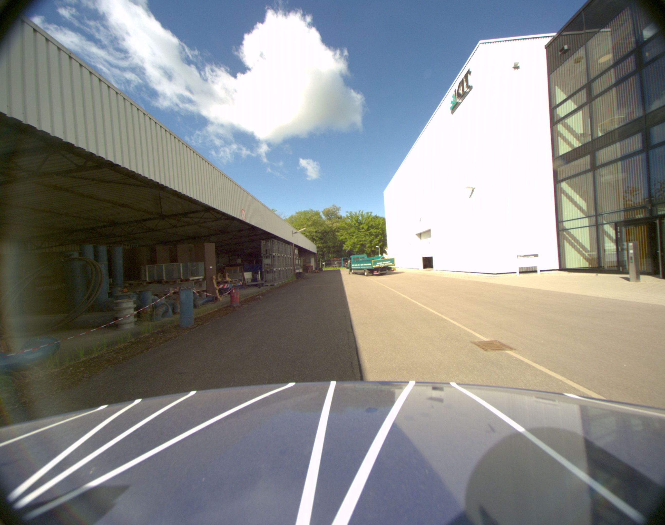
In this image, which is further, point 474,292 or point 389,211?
point 389,211

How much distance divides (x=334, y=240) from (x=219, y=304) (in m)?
61.0

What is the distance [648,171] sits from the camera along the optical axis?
992 centimetres

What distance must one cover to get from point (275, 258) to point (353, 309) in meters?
10.6

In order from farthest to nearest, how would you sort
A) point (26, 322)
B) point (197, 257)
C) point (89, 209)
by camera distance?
point (89, 209) → point (197, 257) → point (26, 322)

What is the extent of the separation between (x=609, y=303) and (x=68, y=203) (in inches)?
798

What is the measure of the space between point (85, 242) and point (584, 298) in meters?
28.7

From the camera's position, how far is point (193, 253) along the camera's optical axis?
36.1ft

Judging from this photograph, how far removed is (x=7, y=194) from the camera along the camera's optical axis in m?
8.72

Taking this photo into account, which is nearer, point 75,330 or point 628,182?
point 75,330

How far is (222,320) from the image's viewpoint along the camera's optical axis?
24.5ft

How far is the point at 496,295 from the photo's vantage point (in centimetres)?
912

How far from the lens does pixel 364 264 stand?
25734 millimetres

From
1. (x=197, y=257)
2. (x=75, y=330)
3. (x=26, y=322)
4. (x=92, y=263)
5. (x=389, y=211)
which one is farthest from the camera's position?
(x=389, y=211)

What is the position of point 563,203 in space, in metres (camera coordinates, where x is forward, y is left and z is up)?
(14.15, -13.93, 3.70)

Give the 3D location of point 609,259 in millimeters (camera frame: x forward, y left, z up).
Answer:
(13419, -15871, 345)

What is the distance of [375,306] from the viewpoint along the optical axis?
8.79m

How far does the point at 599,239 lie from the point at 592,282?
21.8 ft

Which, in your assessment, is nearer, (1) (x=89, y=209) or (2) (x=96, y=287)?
(2) (x=96, y=287)

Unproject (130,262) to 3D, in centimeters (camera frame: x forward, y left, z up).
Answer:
(1109, 966, 10)

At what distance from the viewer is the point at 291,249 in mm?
24728

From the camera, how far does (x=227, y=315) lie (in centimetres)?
810

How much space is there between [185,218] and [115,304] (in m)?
9.85
